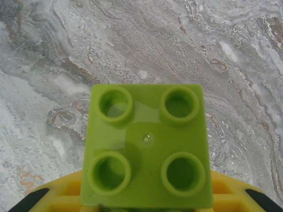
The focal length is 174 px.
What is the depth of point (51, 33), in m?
0.201
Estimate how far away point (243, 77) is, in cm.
20.9
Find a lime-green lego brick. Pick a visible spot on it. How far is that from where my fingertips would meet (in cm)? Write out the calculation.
Where the fingertips would meet: at (146, 171), depth ≈ 9.3 cm
Lime-green lego brick: at (148, 148), depth ≈ 4.7 cm
Forward = object depth − fingertip depth = 4.7 − 9.3 = -4.6 cm
Right of the fingertips ≈ 0.0 cm
Down from the fingertips ≈ -2.4 cm
Total distance = √(forward² + right² + down²) = √((-4.6)² + 0.0² + (-2.4)²) = 5.2 cm
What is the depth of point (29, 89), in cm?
18.2
